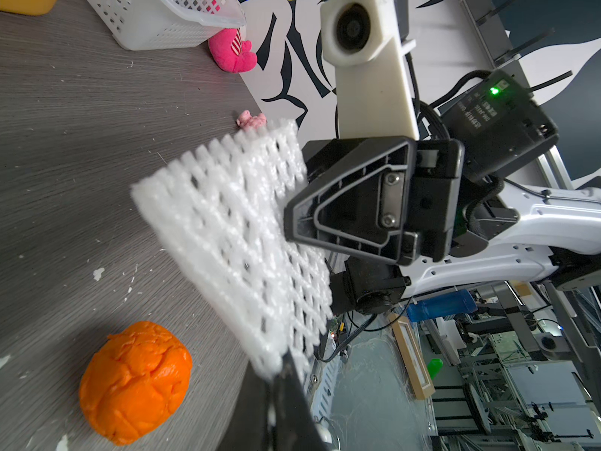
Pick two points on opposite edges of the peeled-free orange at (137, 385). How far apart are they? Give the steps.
Real size ≈ 6.2 cm
Edges: (97, 352), (172, 414)
Size in the image = √((172 - 97)² + (414 - 352)²) = 97 px
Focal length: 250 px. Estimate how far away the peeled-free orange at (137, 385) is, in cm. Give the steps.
Depth = focal length × real size / size in the image = 250 × 6.2 / 97 = 16.0 cm
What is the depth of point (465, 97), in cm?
17.3
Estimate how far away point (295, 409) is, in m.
0.06
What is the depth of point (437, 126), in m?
0.18
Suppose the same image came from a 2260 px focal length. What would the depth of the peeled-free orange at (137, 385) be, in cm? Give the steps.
Depth = focal length × real size / size in the image = 2260 × 6.2 / 97 = 144.5 cm
